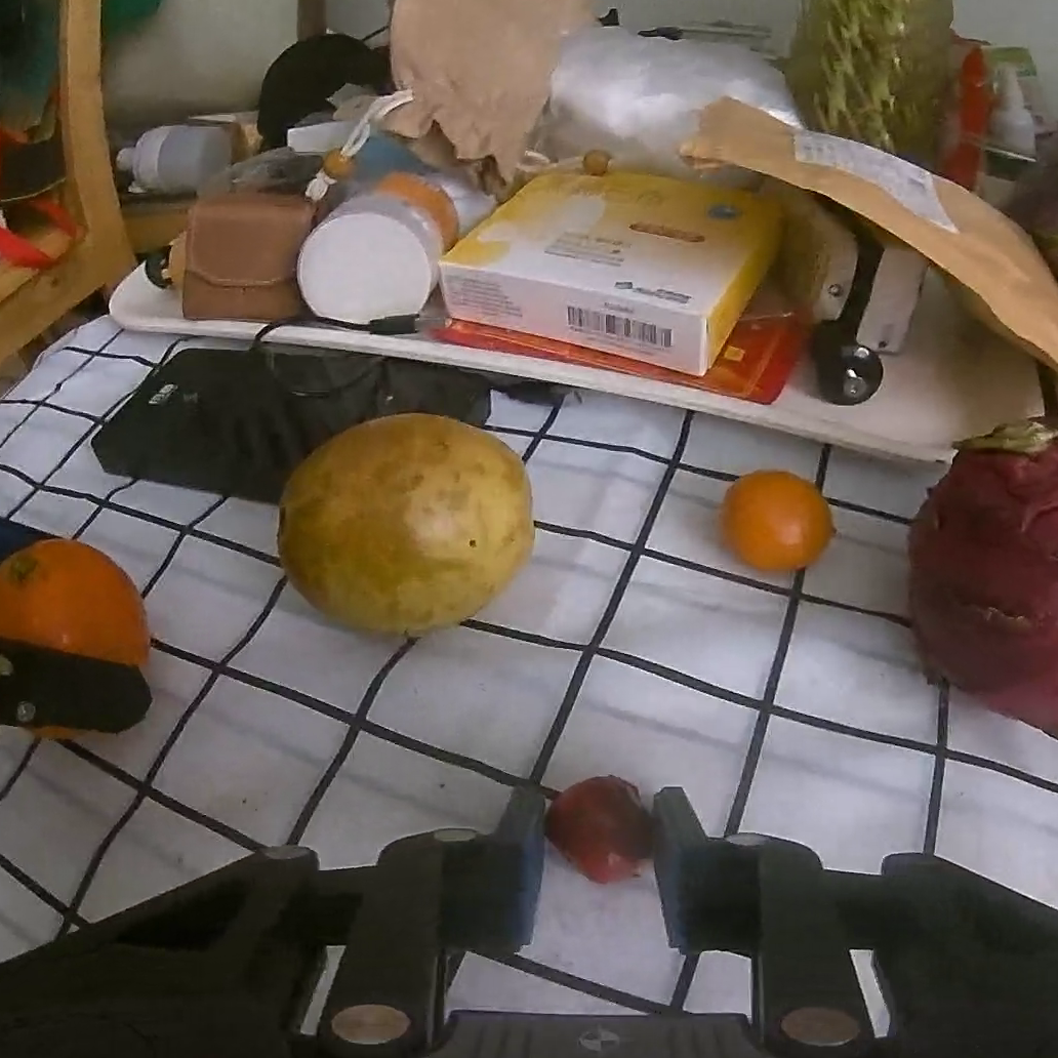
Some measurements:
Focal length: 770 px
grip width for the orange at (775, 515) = 3.1 centimeters.
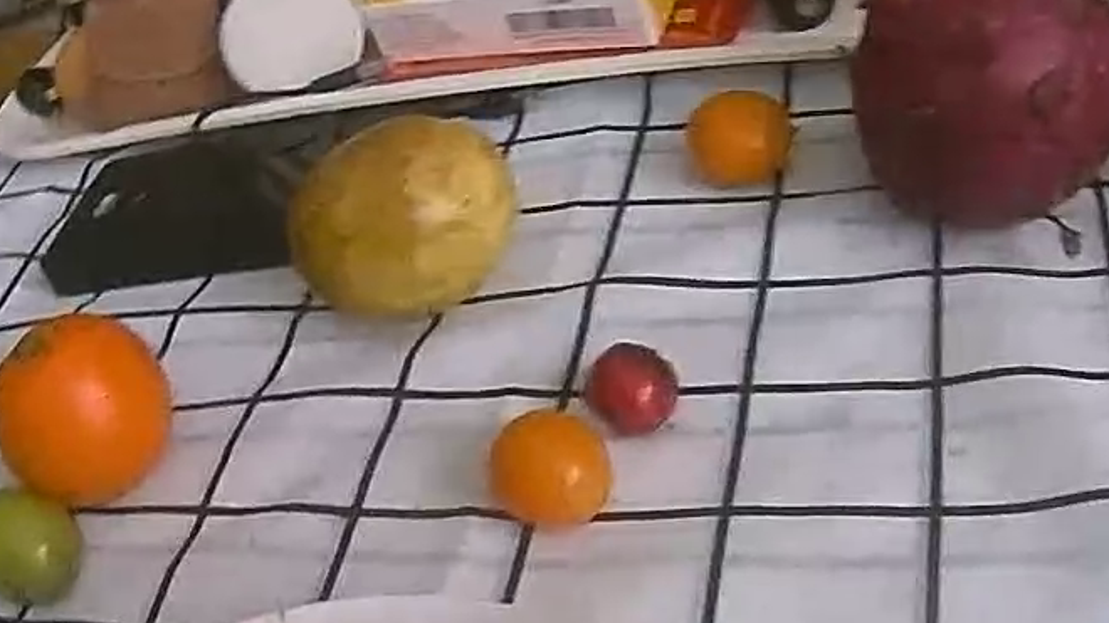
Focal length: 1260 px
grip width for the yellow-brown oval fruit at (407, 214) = 6.1 centimeters.
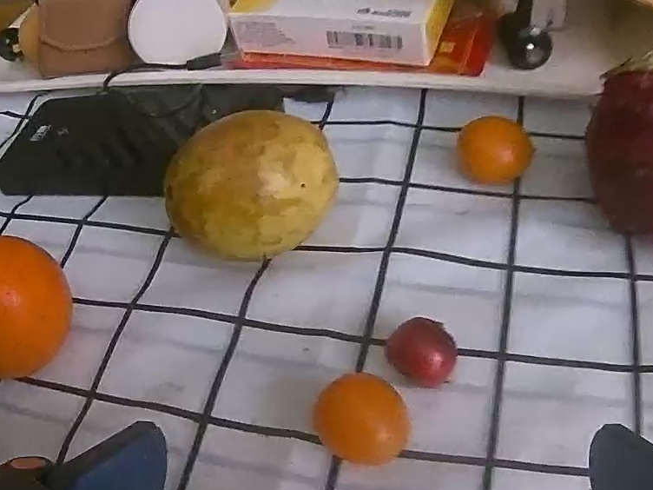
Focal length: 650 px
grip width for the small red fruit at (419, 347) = 2.2 centimeters.
